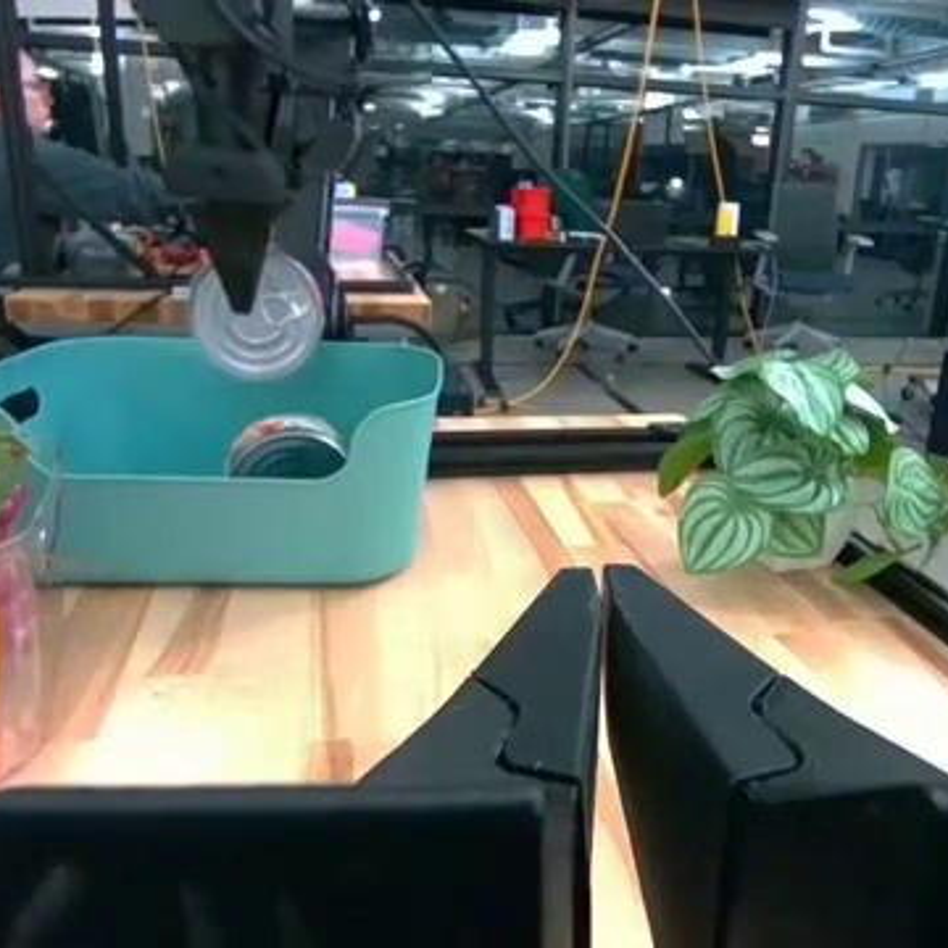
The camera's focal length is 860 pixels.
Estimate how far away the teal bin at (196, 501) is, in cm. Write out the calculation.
True span ~ 20.4 cm
Opposite edges: (31, 459), (424, 464)
Apparent span = sqrt((424 - 31)**2 + (464 - 459)**2) = 393 px
Distance from the camera = focal length * true span / apparent span = 860 * 20.4 / 393 = 44.6 cm
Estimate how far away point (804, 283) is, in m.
4.835
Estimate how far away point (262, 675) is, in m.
0.432
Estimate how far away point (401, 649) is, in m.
0.464
